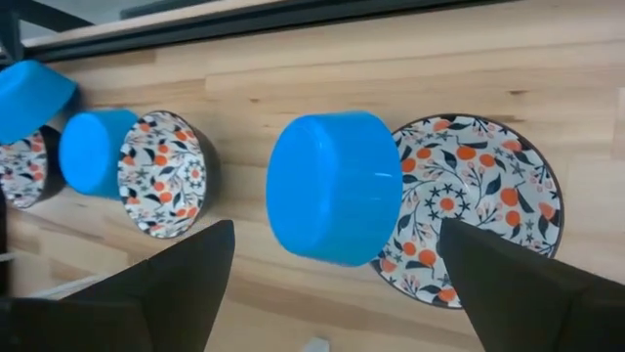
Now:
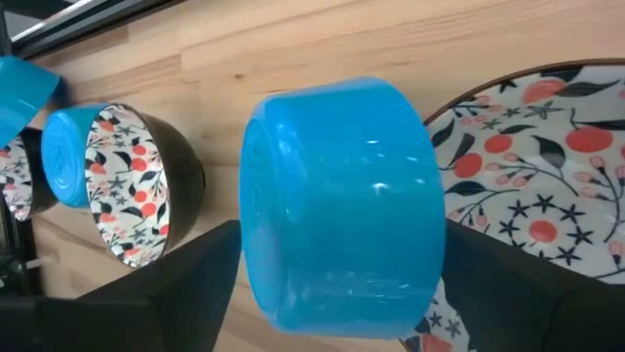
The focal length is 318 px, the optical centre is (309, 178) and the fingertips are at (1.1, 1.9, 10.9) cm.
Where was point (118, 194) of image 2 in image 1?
[142, 182]
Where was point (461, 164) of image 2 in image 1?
[405, 164]
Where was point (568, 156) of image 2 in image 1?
[458, 162]
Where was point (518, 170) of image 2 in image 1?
[434, 169]
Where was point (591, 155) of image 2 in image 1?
[468, 161]
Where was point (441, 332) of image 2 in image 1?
[391, 259]
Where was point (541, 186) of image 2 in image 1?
[446, 178]
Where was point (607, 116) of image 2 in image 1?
[472, 141]
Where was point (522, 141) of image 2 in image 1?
[436, 152]
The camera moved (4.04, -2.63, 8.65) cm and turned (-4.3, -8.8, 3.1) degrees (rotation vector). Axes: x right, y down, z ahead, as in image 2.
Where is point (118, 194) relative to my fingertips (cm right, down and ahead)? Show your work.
Same point in image 1: (142, 182)
Lens distortion: small
Without the rotation = (142, 182) rotated by (4.3, 8.8, -3.1) degrees = (200, 166)
Shift in x = 200 - 118 = 82 px
Pixels from centre = 200 - 309 = -109 px
Depth = (focal length * move right - pixels from centre * move ahead) / shift = (318 * 4.04 - (-109) * 8.65) / 82 = (1284.72 - (-942.85)) / 82 = 2227.57 / 82 = 27.2 cm
Right of the camera ~ -16.6 cm
Down from the camera ~ 1.4 cm
From the fingertips = (right, down, depth) - fingertips = (-16.6, 1.4, 27.2) - (1.1, 1.9, 10.9) = (-17.7, -0.5, 16.3) cm
Between the fingers? no
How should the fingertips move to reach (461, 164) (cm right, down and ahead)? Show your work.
Same point in image 1: (405, 164)
Lens distortion: small
Without the rotation = (405, 164) rotated by (4.3, 8.8, -3.1) degrees = (461, 131)
Shift in y = 131 - 164 = -33 px
Pixels from centre = 131 - 178 = -47 px
Depth = (focal length * move down - pixels from centre * move ahead) / shift = (318 * (-2.63) - (-47) * 8.65) / (-33) = (-836.34 - (-406.55)) / (-33) = -429.79 / (-33) = 13.0 cm
Right of the camera = (x - centre x) * depth / focal length = (461 - 309) * 13.0 / 318 = 6.2 cm
Down from the camera = (y - centre y) * depth / focal length = (164 - 178) * 13.0 / 318 = -0.6 cm
From the fingertips = (right, down, depth) - fingertips = (6.2, -0.6, 13.0) - (1.1, 1.9, 10.9) = (5.1, -2.5, 2.1) cm
Between the fingers? no
